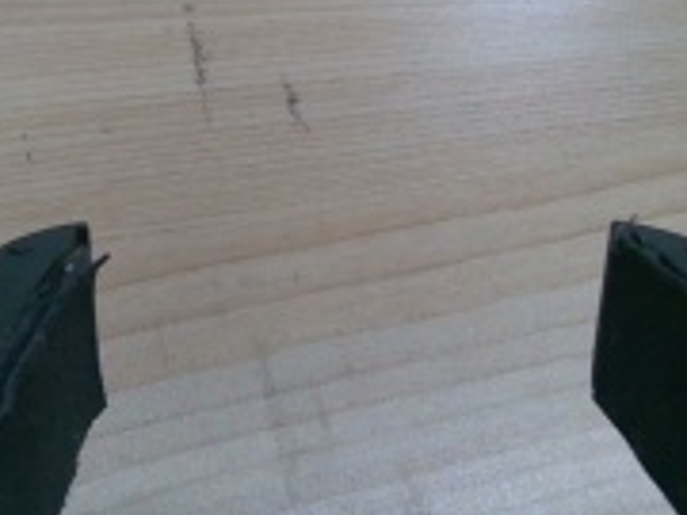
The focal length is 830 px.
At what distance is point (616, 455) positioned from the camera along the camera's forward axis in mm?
163

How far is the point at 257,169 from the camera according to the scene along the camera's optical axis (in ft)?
0.620

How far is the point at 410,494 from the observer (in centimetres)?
15.4

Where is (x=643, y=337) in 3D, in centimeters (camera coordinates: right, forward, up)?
(3.4, 9.9, -0.9)

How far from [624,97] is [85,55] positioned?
136 millimetres

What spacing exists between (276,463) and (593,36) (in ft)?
0.477

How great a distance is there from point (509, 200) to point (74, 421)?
12.6 cm

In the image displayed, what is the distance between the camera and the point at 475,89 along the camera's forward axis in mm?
211

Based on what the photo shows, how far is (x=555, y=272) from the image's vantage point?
0.605ft

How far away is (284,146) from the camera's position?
0.193 meters

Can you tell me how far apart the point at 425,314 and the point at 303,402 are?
3.3 centimetres

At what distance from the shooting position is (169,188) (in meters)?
0.183

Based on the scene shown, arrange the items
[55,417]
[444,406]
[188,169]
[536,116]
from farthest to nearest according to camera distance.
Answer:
[536,116]
[188,169]
[444,406]
[55,417]

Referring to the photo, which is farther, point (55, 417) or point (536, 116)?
point (536, 116)

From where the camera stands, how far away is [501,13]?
8.97 inches

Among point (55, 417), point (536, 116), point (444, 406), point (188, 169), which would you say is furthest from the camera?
point (536, 116)

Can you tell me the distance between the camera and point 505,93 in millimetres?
212

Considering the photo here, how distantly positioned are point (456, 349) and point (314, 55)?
86 millimetres

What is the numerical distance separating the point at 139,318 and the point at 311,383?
37mm

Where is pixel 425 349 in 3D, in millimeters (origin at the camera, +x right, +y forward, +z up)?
(16, 170, -18)

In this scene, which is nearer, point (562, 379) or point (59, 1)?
point (562, 379)

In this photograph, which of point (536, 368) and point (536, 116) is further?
point (536, 116)

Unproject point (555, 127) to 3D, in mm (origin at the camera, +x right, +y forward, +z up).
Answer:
(51, 207, 32)
